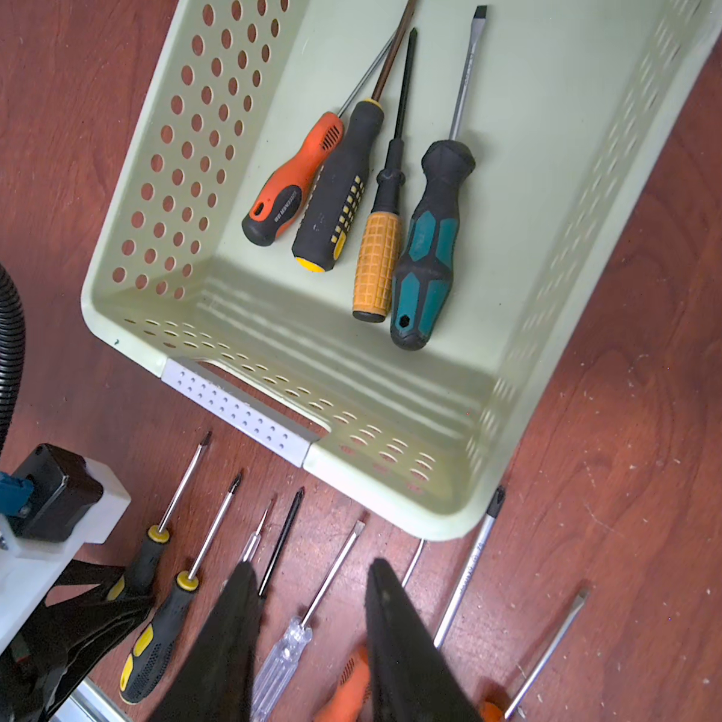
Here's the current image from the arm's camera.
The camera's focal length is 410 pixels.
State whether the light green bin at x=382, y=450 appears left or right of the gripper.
right
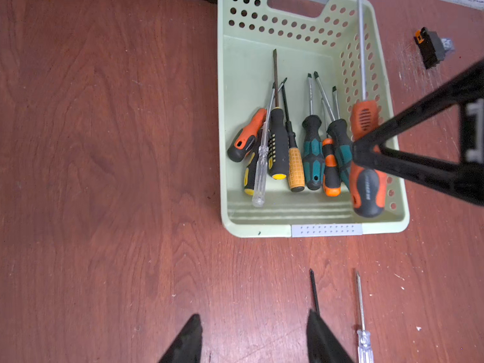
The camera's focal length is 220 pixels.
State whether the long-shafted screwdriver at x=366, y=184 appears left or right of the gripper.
right
